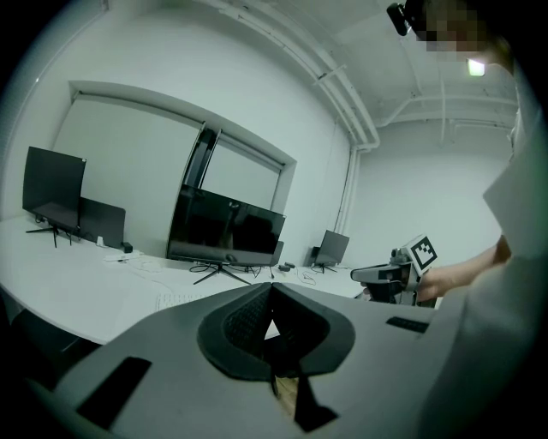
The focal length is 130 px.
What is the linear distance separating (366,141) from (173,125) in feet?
7.866

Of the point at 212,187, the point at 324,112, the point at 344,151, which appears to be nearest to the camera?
the point at 212,187

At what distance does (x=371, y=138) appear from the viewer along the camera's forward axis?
1.557 meters

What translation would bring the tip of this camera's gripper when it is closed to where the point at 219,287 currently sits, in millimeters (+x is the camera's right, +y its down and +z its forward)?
(-273, 295, 482)

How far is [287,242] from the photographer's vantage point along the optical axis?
48.30 inches

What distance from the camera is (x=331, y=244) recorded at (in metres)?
1.297

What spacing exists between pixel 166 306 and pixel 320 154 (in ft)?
5.655

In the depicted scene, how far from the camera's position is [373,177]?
64.98 inches

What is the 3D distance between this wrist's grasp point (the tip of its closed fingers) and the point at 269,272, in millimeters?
935

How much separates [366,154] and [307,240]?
182.9 cm

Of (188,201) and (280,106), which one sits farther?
(280,106)

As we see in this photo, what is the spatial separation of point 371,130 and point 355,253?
5.909 ft

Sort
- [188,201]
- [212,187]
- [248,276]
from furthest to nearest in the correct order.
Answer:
[212,187], [248,276], [188,201]

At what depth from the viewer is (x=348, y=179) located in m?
1.747

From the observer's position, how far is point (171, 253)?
519 mm

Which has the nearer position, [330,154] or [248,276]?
[248,276]

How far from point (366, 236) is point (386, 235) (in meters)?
0.291

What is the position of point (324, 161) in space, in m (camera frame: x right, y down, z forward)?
(0.635, -0.690, 1.399)

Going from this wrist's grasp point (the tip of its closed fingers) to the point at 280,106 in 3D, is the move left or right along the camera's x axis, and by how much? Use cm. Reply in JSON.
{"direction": "right", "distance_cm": 7.3}

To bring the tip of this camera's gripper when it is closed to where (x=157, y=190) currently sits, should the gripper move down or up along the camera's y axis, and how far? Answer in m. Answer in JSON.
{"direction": "up", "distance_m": 0.248}

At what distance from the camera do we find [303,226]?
133.3 centimetres

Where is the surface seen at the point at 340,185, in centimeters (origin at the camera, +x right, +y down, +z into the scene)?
(98.2, -48.5, 168.7)

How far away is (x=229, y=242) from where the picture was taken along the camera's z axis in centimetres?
66.2

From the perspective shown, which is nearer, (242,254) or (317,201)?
(242,254)

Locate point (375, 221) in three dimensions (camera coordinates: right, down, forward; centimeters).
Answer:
(149.1, 3.0, 156.5)

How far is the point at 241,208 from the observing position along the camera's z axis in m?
0.651

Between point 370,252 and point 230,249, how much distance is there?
6.107 ft
